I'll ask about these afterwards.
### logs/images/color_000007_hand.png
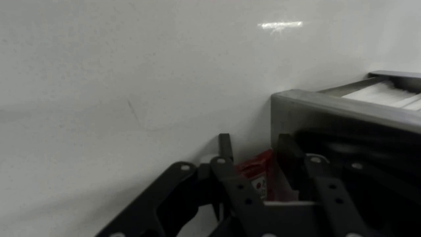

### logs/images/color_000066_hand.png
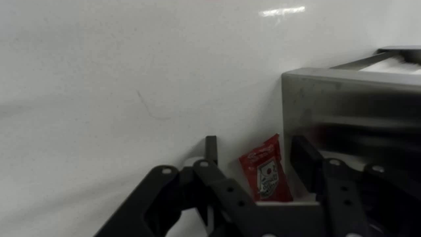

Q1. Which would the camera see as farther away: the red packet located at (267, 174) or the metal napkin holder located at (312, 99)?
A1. My answer is the red packet.

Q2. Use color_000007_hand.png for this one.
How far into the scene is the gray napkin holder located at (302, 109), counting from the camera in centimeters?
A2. Somewhere near 15.1 centimetres.

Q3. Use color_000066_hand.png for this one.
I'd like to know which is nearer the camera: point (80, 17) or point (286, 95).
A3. Point (80, 17) is nearer.

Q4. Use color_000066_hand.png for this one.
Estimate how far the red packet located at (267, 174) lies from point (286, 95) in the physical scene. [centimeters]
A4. Best guess: 6.4 centimetres.

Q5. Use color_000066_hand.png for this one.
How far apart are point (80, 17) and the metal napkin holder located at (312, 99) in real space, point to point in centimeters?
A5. roughly 14.0 centimetres

